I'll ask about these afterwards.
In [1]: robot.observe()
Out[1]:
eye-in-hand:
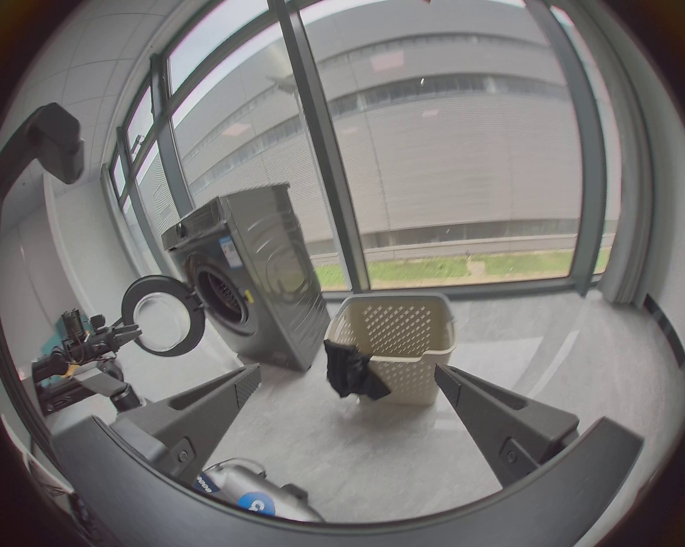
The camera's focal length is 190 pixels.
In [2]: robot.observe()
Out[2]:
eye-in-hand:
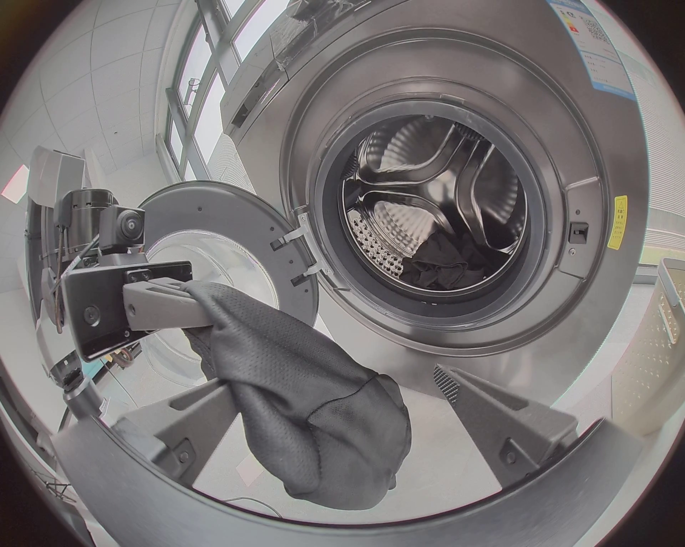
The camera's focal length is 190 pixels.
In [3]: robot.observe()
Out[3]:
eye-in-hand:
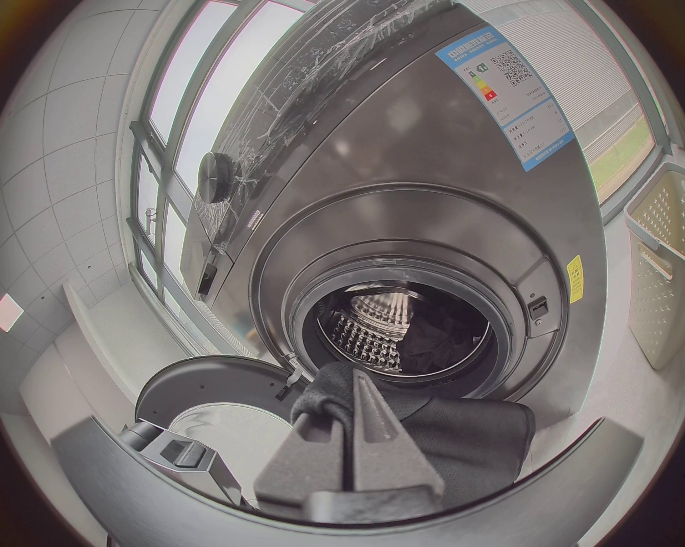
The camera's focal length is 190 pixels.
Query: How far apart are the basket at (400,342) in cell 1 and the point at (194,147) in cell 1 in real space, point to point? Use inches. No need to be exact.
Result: 81 inches
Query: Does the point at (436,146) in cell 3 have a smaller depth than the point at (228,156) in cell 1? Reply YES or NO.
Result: YES
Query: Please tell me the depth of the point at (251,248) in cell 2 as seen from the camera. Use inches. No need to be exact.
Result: 12 inches
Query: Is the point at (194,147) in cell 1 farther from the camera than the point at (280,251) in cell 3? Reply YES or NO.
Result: YES
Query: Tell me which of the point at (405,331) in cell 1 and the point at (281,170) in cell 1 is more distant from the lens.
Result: the point at (281,170) in cell 1
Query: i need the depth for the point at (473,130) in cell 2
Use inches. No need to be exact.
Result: 5 inches
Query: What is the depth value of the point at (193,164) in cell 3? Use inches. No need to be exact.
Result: 40 inches
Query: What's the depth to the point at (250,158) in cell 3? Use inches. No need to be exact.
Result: 6 inches
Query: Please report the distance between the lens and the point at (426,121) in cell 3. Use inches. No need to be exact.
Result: 4 inches
